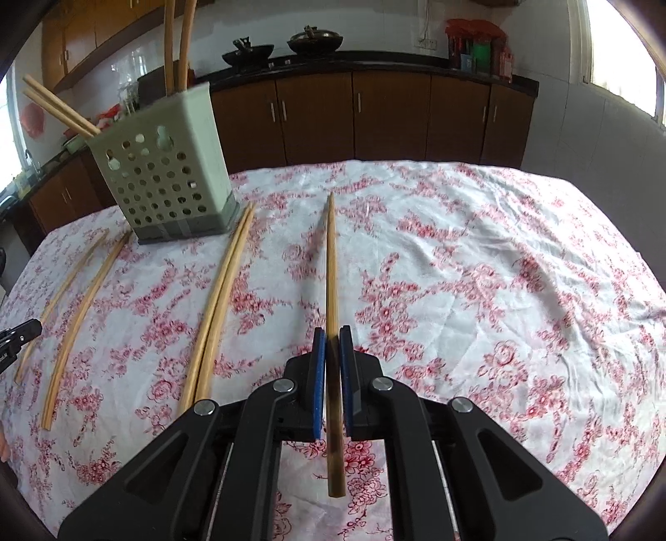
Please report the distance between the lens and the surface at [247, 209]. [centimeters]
It's roughly 25.5 cm from the lens.
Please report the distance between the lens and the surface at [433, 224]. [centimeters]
It's roughly 23.3 cm from the lens.
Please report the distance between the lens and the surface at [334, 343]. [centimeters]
It's roughly 12.5 cm from the lens.
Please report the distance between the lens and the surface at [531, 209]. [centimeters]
It's roughly 25.5 cm from the lens.
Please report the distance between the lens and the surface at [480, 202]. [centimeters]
It's roughly 26.2 cm from the lens.
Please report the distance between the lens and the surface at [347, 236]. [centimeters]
It's roughly 22.5 cm from the lens.
